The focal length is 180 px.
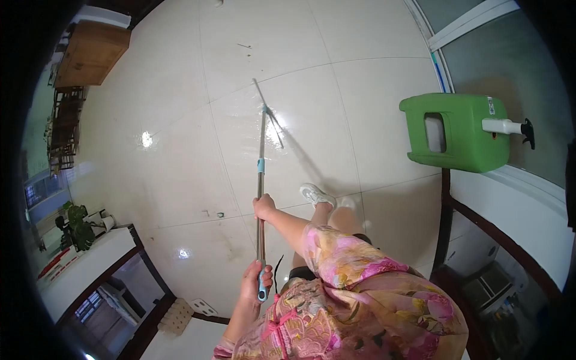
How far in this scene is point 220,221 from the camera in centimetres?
124.0

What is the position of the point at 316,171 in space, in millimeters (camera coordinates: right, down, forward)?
(100, -80, 1085)

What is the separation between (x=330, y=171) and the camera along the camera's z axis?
1066mm

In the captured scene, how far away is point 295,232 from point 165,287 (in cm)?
250.2

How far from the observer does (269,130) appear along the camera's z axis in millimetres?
1041

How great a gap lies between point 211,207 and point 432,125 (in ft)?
5.398

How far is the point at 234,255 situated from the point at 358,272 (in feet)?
4.373

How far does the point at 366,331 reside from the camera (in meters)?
0.122

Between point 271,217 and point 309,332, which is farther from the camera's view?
point 271,217

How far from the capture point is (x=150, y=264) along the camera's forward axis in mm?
1577

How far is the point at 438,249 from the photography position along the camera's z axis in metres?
1.131

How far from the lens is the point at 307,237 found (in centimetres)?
32.9

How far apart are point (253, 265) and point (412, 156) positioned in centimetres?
99.7

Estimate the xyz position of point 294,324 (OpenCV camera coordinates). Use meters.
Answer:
(-0.007, 0.175, 0.183)

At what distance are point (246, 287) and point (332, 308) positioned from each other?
10.01 inches

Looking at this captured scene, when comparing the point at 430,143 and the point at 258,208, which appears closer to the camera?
the point at 258,208

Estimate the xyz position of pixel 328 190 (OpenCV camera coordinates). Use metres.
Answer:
(0.174, 0.033, 1.094)

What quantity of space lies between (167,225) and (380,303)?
1.774 m

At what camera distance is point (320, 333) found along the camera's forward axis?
150 millimetres

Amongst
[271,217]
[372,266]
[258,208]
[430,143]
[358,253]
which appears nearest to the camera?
[372,266]

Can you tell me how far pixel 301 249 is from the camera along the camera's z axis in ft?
1.103

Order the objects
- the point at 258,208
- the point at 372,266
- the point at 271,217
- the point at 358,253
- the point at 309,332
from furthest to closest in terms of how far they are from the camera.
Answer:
the point at 258,208 → the point at 271,217 → the point at 358,253 → the point at 372,266 → the point at 309,332

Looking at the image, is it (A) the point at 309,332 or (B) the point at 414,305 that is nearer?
(B) the point at 414,305
